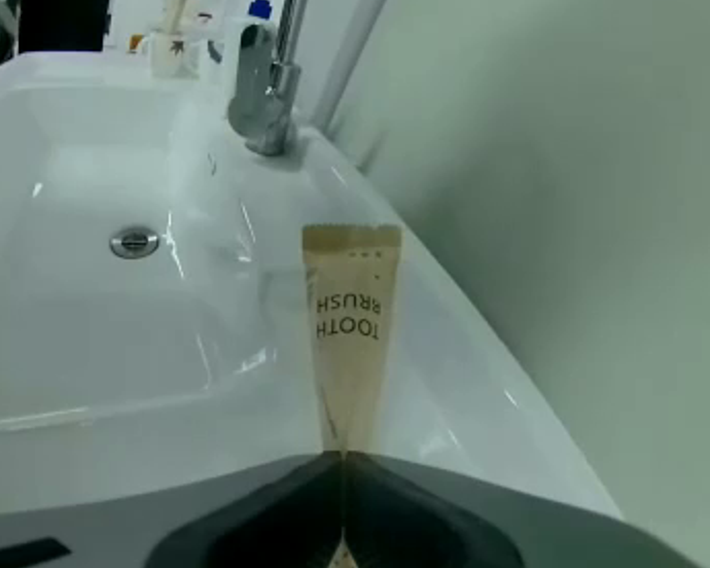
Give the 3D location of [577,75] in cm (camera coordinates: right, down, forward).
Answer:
(22.1, -21.1, 23.9)

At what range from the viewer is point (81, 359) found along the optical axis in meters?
0.23

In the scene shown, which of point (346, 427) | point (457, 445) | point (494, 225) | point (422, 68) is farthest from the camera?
point (422, 68)

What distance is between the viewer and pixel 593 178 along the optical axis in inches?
9.53

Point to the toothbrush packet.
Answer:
(350, 320)

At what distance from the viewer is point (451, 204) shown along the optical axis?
0.38m

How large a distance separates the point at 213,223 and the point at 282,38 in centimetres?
21.6

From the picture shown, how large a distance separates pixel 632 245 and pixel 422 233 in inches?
10.12

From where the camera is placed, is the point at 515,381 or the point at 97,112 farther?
the point at 97,112

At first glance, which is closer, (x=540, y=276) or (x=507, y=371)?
(x=507, y=371)

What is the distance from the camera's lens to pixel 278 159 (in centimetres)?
36.1

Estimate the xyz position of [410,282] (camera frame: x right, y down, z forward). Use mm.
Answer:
(45, -1, 247)

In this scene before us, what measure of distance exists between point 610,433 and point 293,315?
30.9 cm

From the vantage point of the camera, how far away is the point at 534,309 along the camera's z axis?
298 millimetres

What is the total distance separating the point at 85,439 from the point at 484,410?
0.816 feet

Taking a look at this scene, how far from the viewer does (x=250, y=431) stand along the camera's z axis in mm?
154

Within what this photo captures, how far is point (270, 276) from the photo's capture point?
23.9cm

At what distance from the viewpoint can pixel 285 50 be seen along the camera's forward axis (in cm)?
29.2
